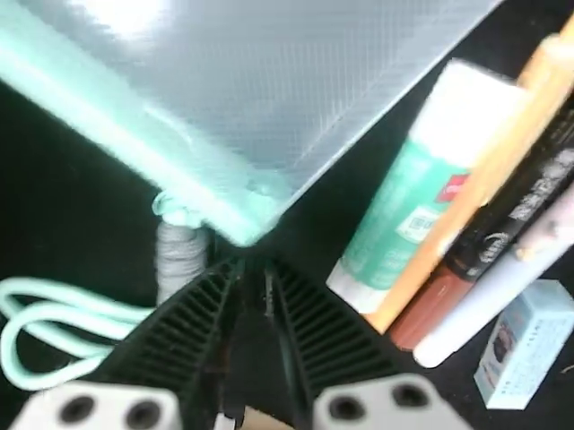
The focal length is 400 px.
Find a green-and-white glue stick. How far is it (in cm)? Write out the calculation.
Position in the image: (404, 210)
Opposite edges: (391, 166), (449, 205)
Apparent span = √((449 - 391)² + (205 - 166)²) = 70 px
Actual span ≈ 1.8 cm
Depth = focal length × actual span / apparent span = 400 × 1.8 / 70 = 10.3 cm
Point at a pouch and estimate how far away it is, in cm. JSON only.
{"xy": [296, 90], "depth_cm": 11.0}
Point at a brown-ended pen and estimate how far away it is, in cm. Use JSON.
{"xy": [430, 313], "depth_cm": 13.7}
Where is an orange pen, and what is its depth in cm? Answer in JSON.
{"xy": [475, 188], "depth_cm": 10.7}
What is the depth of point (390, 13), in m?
0.100
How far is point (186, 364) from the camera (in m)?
0.088
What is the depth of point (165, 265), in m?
0.137
